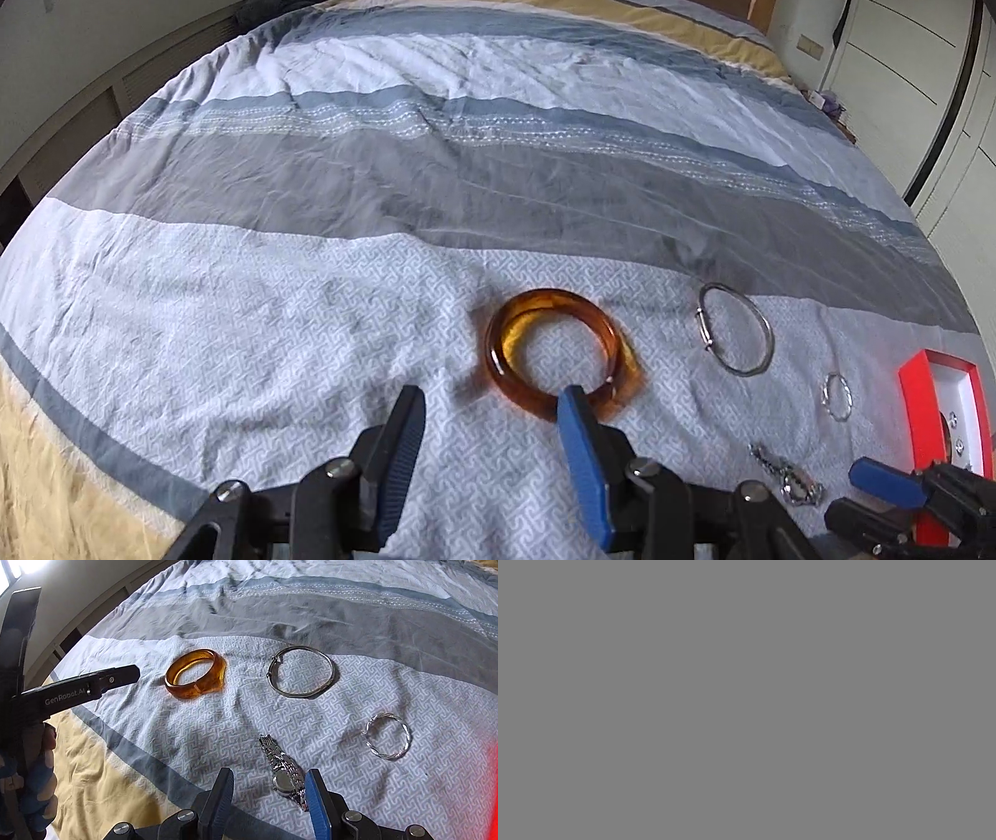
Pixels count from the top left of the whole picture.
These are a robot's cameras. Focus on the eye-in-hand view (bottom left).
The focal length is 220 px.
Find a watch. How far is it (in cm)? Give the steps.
Location: (285, 779)
Edges: (272, 776), (300, 767)
Span in pixels = √((300 - 272)² + (776 - 767)²) = 29 px
Physical span ≈ 2.2 cm
Depth = focal length × physical span / span in pixels = 220 × 2.2 / 29 = 16.7 cm
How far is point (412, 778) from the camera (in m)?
0.132
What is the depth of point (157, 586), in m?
0.666
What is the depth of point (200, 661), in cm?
26.3
